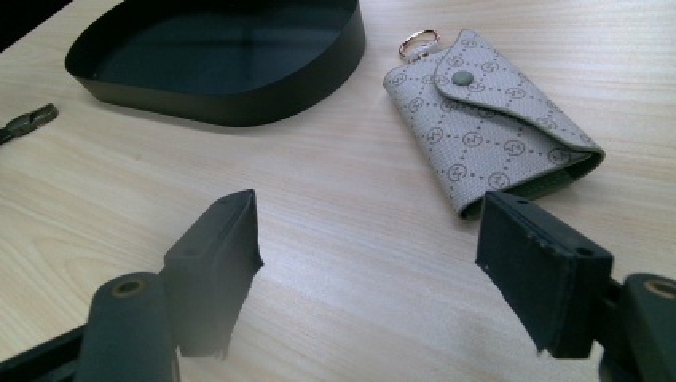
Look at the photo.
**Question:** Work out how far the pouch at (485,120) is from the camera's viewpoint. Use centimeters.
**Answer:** roughly 16.3 centimeters

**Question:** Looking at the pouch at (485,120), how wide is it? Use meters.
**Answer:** roughly 0.061 meters

